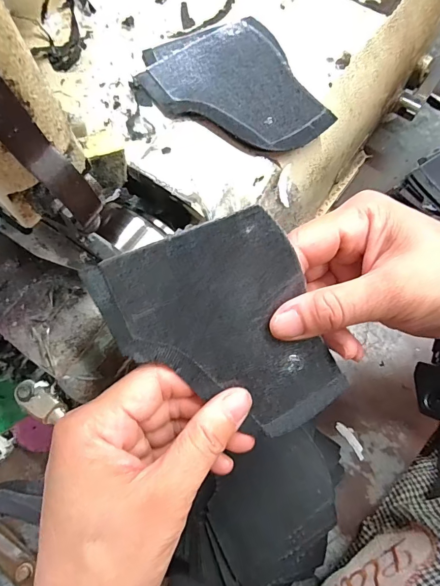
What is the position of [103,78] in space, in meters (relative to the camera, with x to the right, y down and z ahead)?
(-0.083, -0.153, 0.262)

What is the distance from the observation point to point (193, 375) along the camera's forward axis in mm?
172

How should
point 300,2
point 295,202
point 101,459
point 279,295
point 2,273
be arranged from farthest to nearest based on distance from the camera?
1. point 300,2
2. point 295,202
3. point 2,273
4. point 279,295
5. point 101,459

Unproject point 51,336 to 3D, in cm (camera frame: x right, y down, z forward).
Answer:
(-9.3, 2.4, 20.3)

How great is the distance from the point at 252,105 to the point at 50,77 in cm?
14.5

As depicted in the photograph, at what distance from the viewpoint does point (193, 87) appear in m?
0.25

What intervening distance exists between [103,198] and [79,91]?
0.306ft

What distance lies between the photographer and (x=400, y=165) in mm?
402

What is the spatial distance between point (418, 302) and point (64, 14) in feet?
1.03

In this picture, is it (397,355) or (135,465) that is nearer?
(135,465)

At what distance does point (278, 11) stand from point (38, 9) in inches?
7.03

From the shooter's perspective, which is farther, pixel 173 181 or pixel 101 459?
pixel 173 181

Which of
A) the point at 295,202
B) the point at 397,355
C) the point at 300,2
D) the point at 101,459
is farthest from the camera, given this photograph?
the point at 397,355

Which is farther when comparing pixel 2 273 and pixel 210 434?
pixel 2 273

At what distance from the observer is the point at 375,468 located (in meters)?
0.31

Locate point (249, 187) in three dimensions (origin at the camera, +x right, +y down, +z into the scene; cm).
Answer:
(1.9, -6.9, 23.9)

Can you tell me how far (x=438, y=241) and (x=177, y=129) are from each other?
6.90 inches

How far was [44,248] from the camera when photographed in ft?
0.69

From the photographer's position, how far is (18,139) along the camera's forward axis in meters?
0.12

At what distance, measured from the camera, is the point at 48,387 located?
0.21 metres

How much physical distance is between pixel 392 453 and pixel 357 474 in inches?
1.40

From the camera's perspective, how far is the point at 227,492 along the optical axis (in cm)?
26.3

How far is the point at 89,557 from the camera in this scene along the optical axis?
0.428 feet
